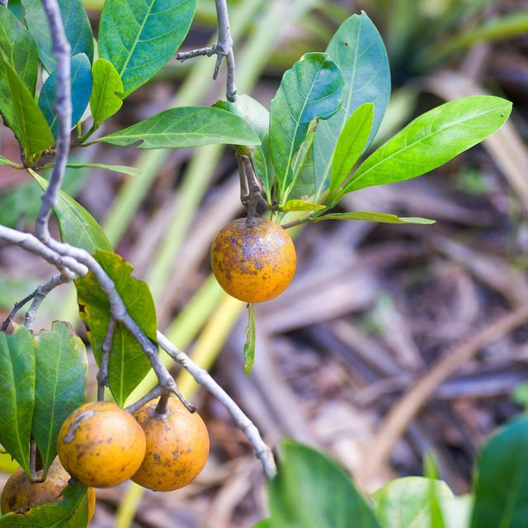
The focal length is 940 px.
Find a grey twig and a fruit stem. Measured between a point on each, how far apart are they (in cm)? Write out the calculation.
Grey twig: pixel (225, 401), depth ≈ 46.7 cm
Fruit stem: pixel (249, 188), depth ≈ 48.9 cm
Gap across the image ≈ 10.8 cm
Depth gap = 48.9 − 46.7 = 2.2 cm
Straight-line distance = √(gap across the image² + depth gap²) = √(10.8² + 2.2²) = 11.0 cm
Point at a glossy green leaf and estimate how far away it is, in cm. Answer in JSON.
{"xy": [356, 89], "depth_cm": 53.6}
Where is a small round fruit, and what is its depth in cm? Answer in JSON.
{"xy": [171, 446], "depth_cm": 45.6}
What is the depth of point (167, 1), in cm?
49.7
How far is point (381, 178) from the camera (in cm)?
49.9
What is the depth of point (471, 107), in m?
0.486
